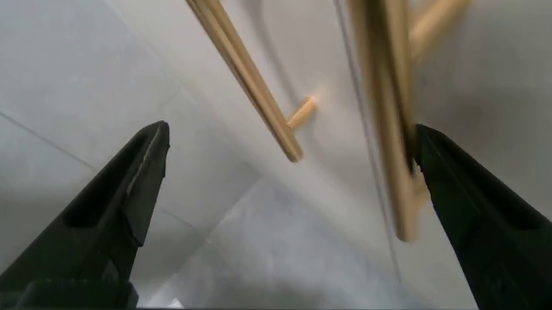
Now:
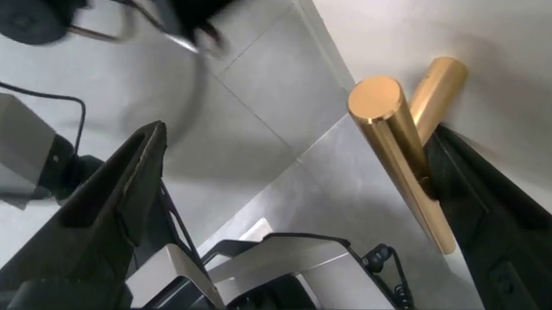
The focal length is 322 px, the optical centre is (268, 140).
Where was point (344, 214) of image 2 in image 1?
[257, 299]
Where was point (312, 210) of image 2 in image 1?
[225, 298]
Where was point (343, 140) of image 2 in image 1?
[251, 214]
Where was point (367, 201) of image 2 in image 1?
[279, 281]
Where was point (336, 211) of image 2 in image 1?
[249, 296]
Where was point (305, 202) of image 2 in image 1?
[217, 289]
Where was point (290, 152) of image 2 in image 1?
[196, 233]
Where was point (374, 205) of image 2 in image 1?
[286, 285]
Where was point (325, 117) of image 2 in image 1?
[230, 194]
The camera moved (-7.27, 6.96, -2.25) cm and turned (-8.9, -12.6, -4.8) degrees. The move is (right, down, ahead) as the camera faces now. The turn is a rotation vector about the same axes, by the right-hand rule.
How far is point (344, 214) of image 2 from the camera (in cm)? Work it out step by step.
Same point in image 1: (257, 299)
Lens distortion: small
Without the rotation = (257, 299) rotated by (8.9, 12.6, 4.8) degrees = (316, 244)
Shift in y = 244 - 214 = 30 px
Pixels from centre = 244 - 140 = 104 px
Depth = (focal length * move down - pixels from centre * move ahead) / shift = (322 * 6.96 - 104 * (-2.25)) / 30 = (2241.12 - (-234)) / 30 = 2475.12 / 30 = 82.5 cm
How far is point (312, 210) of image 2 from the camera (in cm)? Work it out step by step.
Same point in image 1: (225, 298)
Lens distortion: small
Without the rotation = (225, 298) rotated by (8.9, 12.6, 4.8) degrees = (286, 238)
Shift in y = 238 - 210 = 28 px
Pixels from centre = 238 - 140 = 98 px
Depth = (focal length * move down - pixels from centre * move ahead) / shift = (322 * 6.96 - 98 * (-2.25)) / 28 = (2241.12 - (-220.5)) / 28 = 2461.62 / 28 = 87.9 cm
